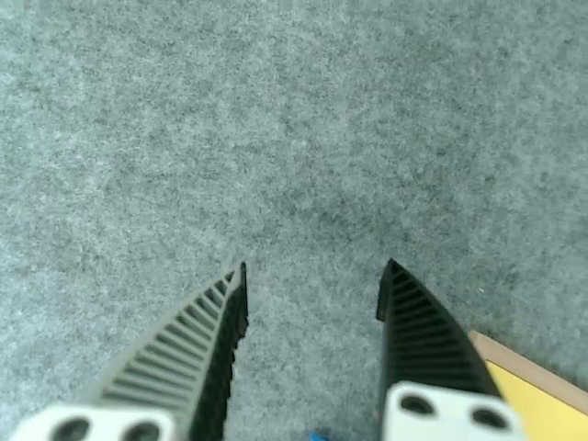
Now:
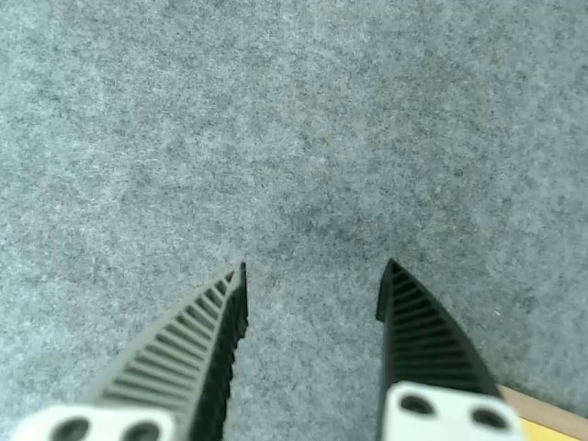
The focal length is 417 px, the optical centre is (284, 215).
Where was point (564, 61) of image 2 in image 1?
[546, 36]
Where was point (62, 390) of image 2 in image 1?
[56, 376]
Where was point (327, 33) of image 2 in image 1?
[306, 15]
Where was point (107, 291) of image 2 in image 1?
[95, 279]
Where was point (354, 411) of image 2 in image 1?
[341, 388]
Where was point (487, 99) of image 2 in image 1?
[469, 77]
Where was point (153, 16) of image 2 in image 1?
[131, 3]
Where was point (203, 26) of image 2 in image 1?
[181, 11]
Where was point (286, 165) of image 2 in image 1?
[268, 150]
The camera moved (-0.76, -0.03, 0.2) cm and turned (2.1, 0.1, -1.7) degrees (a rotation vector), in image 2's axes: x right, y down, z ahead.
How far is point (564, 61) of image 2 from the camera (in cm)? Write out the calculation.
Match in image 1: (546, 36)
Lens distortion: small
Without the rotation = (546, 36) rotated by (-2.1, -0.1, 1.7) degrees = (546, 62)
Parallax in x = 546 - 564 = -18 px
Pixels from centre = 546 - 284 = 262 px
Depth = (focal length * move right - pixels from centre * move ahead) / parallax = (417 * (-0.76) - 262 * 0.2) / (-18) = (-316.92 - 52.4) / (-18) = -369.32 / (-18) = 20.5 cm
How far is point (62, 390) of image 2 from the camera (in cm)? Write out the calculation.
Match in image 1: (56, 376)
Lens distortion: small
Without the rotation = (56, 376) rotated by (-2.1, -0.1, 1.7) degrees = (47, 387)
Parallax in x = 47 - 62 = -15 px
Pixels from centre = 47 - 284 = -237 px
Depth = (focal length * move right - pixels from centre * move ahead) / parallax = (417 * (-0.76) - (-237) * 0.2) / (-15) = (-316.92 - (-47.4)) / (-15) = -269.52 / (-15) = 18.0 cm
